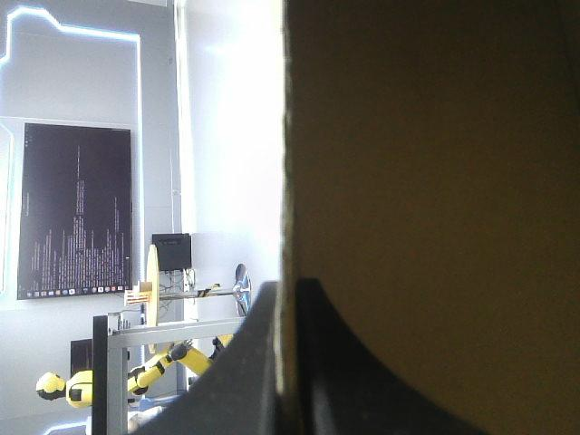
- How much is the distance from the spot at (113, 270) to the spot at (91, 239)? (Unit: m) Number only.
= 0.42
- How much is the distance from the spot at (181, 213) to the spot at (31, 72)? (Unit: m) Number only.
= 2.24
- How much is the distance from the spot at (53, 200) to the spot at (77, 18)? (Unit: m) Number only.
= 2.12
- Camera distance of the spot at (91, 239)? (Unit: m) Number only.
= 5.01
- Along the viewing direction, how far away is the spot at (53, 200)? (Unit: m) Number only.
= 4.91
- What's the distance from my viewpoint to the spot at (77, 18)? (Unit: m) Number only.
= 5.20
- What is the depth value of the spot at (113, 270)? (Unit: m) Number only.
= 5.07
